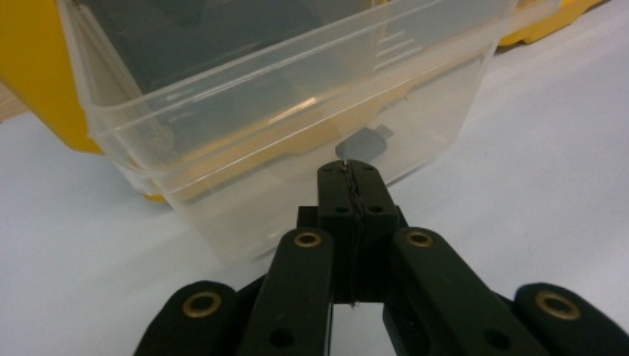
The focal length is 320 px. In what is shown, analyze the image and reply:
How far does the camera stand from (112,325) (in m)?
0.13

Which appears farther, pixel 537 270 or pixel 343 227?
pixel 537 270

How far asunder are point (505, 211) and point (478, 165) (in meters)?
0.03

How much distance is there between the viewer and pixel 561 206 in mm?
154

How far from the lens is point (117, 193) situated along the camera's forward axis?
0.571 feet

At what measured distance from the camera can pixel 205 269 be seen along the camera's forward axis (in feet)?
0.48

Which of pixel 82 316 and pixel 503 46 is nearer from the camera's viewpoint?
pixel 82 316

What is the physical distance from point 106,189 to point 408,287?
0.18m

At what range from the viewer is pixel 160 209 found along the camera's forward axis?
0.546 feet

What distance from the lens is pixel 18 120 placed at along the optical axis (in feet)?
0.71

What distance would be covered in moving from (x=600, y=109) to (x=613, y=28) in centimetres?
9.3

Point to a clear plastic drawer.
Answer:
[297,134]

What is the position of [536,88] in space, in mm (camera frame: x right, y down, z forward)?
(140, -57, 202)

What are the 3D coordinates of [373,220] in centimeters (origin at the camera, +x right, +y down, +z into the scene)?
(1.4, 1.0, 7.6)

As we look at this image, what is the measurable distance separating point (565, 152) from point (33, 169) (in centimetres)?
30.2

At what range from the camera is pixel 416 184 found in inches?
6.53

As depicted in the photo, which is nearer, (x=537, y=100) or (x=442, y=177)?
(x=442, y=177)

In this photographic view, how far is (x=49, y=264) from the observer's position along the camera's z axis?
15.2 centimetres
